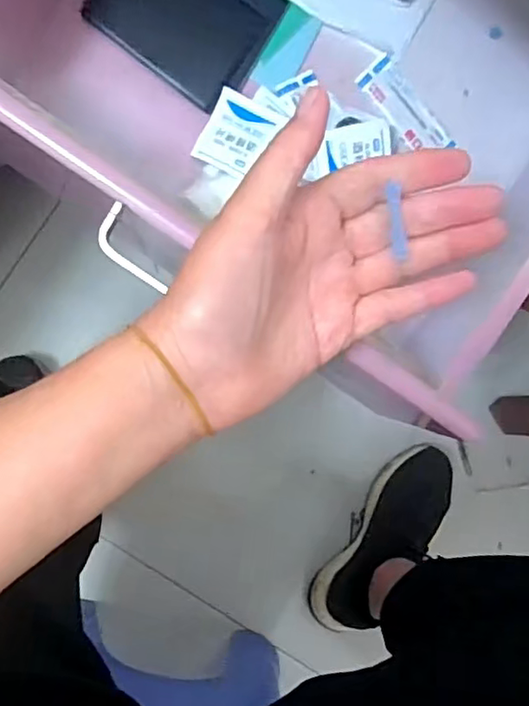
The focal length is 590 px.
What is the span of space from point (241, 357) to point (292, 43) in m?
0.30

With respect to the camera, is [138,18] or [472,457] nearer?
[138,18]

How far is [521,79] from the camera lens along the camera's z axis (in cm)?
46.0

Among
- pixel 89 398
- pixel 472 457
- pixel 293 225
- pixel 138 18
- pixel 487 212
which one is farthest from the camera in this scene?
pixel 472 457

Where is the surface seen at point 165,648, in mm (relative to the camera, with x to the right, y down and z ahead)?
(-119, 356, 668)

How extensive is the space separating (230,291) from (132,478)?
0.08 m

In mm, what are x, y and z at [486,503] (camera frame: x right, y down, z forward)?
(291, 202, 781)

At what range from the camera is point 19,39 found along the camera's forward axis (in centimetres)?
38.0

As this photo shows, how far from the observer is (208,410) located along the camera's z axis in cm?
23.3

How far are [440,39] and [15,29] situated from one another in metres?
0.28

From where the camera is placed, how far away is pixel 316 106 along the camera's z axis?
0.23m

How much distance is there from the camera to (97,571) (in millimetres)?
651

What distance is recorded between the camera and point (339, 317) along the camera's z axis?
265 millimetres

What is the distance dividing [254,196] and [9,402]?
121mm

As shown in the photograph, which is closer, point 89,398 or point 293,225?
point 89,398

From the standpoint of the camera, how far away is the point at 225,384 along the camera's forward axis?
0.751 feet

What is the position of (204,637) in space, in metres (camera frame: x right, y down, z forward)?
(-0.073, 0.348, 0.683)

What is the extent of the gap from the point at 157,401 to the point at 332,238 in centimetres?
10.2

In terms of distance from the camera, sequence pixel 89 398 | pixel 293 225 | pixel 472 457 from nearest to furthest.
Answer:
1. pixel 89 398
2. pixel 293 225
3. pixel 472 457

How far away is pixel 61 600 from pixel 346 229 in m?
0.32

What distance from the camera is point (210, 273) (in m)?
0.22

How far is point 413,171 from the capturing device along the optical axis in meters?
0.27

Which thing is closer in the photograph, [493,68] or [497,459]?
[493,68]
